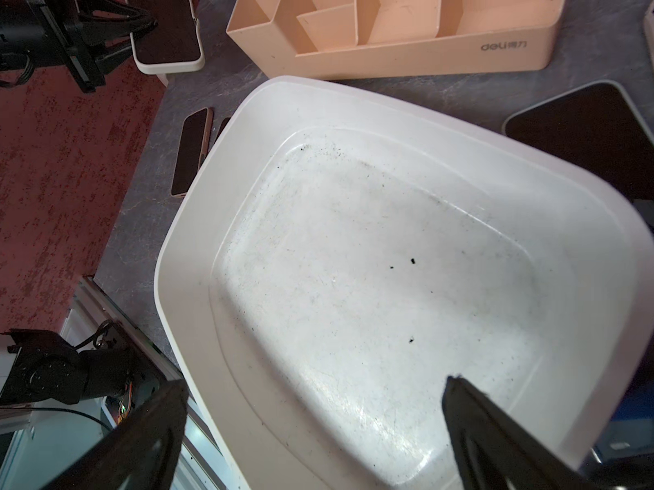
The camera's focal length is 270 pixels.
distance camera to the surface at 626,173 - 7.7 inches.
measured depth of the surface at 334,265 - 11.4 inches.
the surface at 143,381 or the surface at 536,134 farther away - The surface at 143,381.
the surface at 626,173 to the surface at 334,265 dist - 8.9 inches.
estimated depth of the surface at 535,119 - 8.9 inches.
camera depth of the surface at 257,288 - 13.2 inches.
